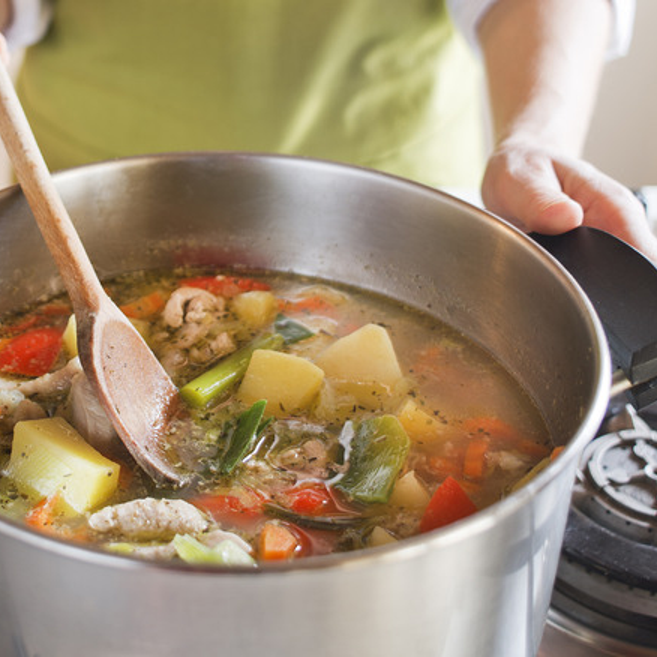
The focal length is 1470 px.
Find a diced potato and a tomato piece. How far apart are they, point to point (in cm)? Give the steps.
Diced potato: pixel (60, 465), depth ≈ 53.8 cm
Tomato piece: pixel (225, 284), depth ≈ 69.1 cm
Difference in the image plane ≈ 9.7 cm
Depth difference = 69.1 − 53.8 = 15.3 cm
Straight-line distance = √(difference in the image plane² + depth difference²) = √(9.7² + 15.3²) = 18.1 cm
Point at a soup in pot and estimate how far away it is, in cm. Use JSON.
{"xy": [242, 429], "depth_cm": 57.2}
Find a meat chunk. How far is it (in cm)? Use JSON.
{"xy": [150, 519], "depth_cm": 51.6}
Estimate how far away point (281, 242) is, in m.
0.684
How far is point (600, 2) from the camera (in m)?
0.785
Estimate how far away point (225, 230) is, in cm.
68.6
